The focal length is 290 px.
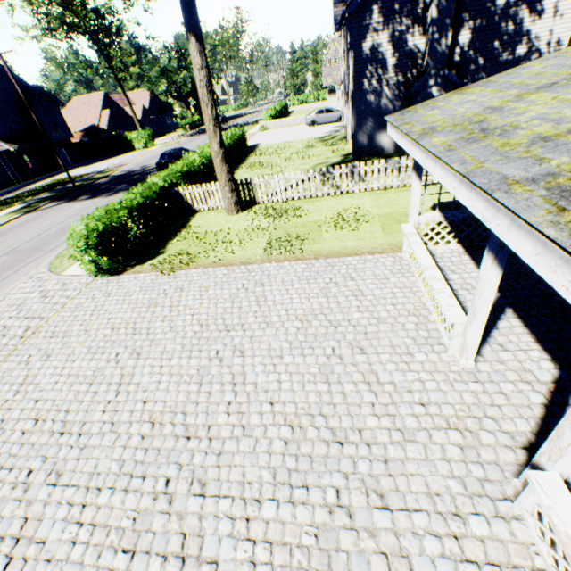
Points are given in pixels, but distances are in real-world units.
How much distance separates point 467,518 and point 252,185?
12.8 m

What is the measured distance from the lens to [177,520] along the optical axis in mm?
3855

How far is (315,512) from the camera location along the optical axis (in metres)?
3.69

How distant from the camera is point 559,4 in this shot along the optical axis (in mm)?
13148

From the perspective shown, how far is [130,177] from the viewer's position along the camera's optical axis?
24609 millimetres

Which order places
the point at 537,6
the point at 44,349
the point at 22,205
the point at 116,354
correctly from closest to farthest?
the point at 116,354, the point at 44,349, the point at 537,6, the point at 22,205

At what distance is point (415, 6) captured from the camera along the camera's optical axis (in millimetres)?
13703

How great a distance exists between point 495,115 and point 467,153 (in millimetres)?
1454

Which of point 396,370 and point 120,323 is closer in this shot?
point 396,370

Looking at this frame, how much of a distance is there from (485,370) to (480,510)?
87.1 inches

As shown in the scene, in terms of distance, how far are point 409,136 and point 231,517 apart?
6.43 metres

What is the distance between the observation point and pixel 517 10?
13.4 meters

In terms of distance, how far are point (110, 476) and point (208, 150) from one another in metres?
18.9

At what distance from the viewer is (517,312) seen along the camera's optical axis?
583 centimetres

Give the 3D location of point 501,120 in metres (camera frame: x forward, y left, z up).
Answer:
(3.84, -2.91, 2.21)

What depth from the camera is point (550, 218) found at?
1.97 meters

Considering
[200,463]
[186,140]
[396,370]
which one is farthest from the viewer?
[186,140]

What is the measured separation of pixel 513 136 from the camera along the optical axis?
3.28 meters

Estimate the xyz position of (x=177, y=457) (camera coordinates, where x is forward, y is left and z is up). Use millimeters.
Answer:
(4543, 1711, -2733)

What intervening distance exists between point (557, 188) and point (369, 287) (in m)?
5.11

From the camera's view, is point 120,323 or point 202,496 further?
point 120,323

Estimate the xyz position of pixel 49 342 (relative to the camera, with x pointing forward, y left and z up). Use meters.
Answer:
(7.52, 6.22, -1.49)
